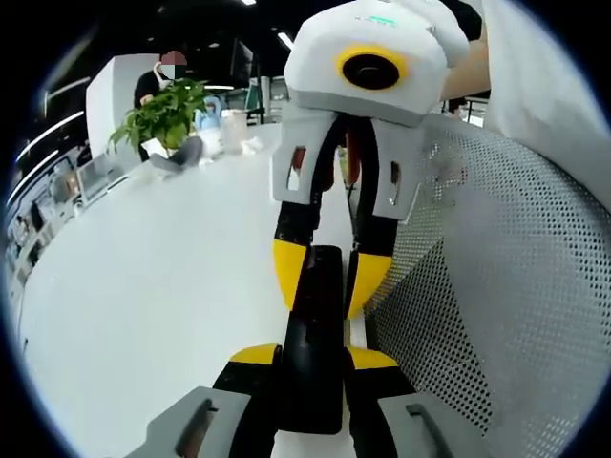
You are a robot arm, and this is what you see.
Question: Is the distance from the camera to pixel [250, 328] greater than the distance to pixel [299, 277]? Write 1 for yes and 0 for no.
Answer: 1

Question: Pixel [352, 319] closer than pixel [393, 130]? Write 1 for yes and 0 for no.
Answer: 0

Question: Pixel [310, 153] vs pixel [420, 239], which is nearer the lens?
Answer: Pixel [310, 153].

Question: I'm wondering how far pixel [420, 239] is from pixel [250, 328].
Answer: 0.170 m.

Question: distance from camera to pixel [306, 144]?
Answer: 0.095 m.

